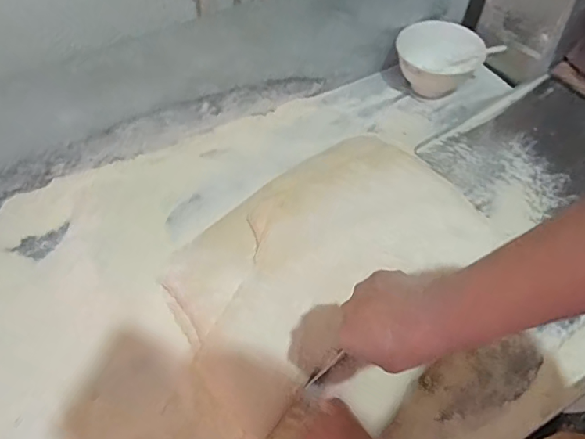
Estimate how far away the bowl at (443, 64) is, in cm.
80.5
